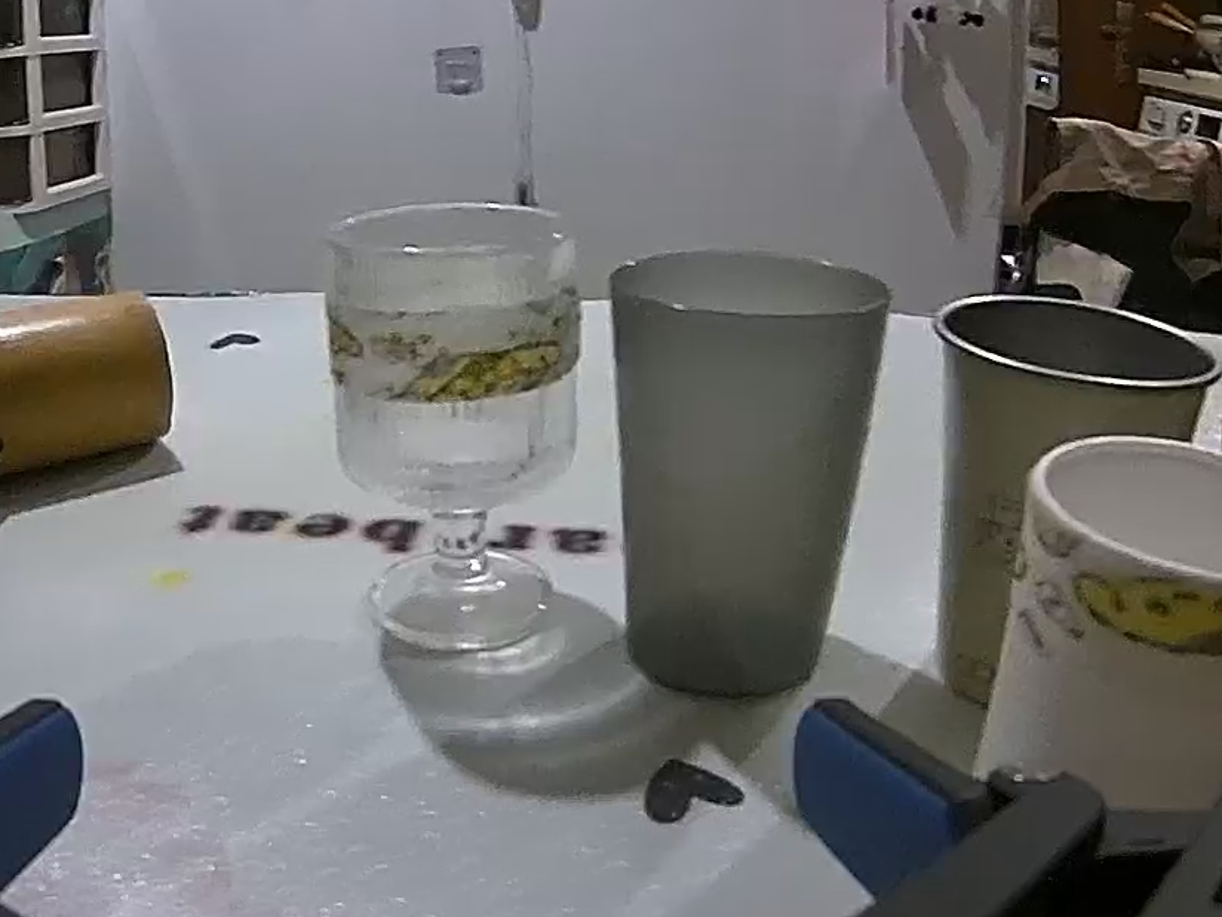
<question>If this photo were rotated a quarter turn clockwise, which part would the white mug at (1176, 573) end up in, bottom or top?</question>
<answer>Bottom.</answer>
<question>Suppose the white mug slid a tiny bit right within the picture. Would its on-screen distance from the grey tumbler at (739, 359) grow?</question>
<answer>Yes.</answer>
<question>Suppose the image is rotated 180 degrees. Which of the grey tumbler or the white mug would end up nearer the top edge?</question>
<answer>The white mug.</answer>
